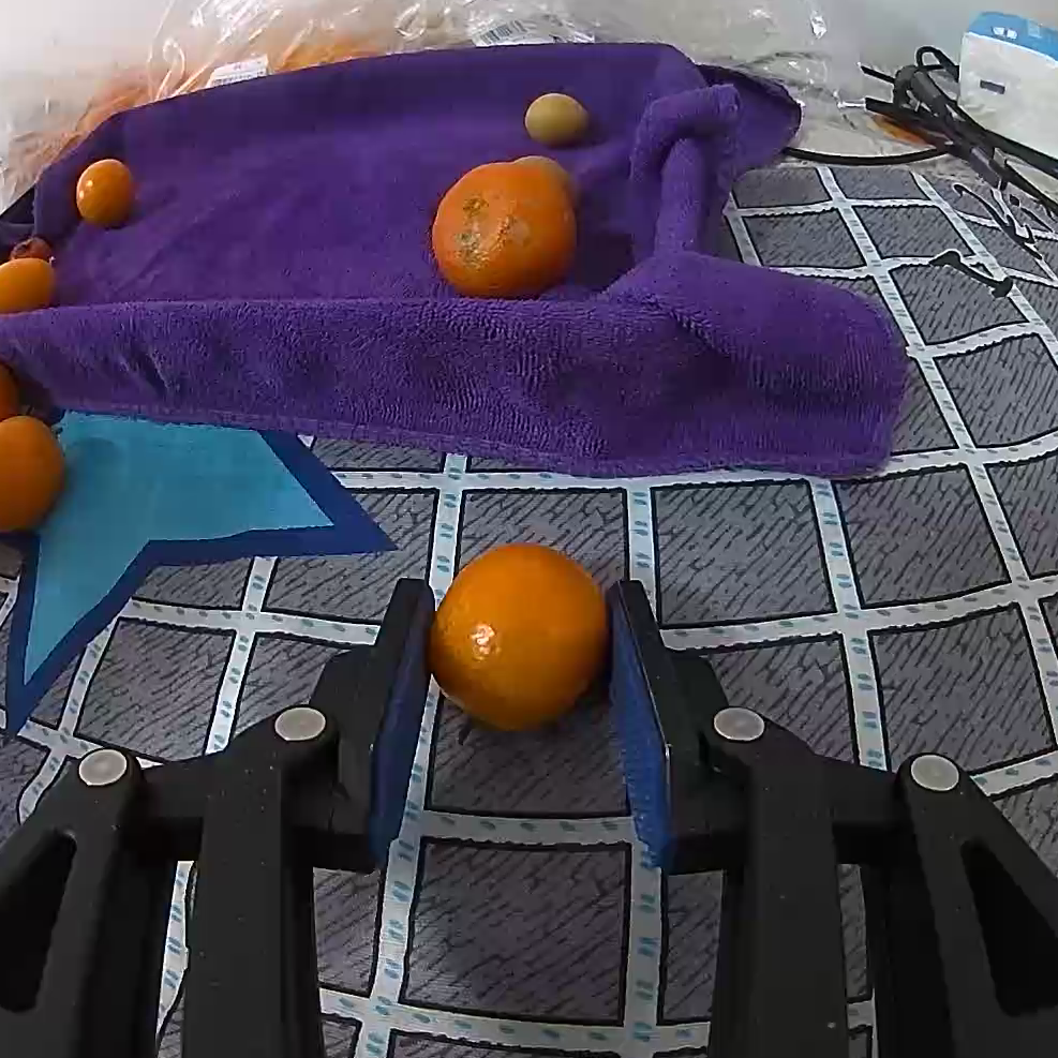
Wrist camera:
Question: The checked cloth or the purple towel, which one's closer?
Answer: the checked cloth

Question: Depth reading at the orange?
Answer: about 10.2 centimetres

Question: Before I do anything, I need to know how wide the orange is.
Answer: about 2.9 centimetres

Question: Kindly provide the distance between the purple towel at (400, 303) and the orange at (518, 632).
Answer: about 7.5 centimetres

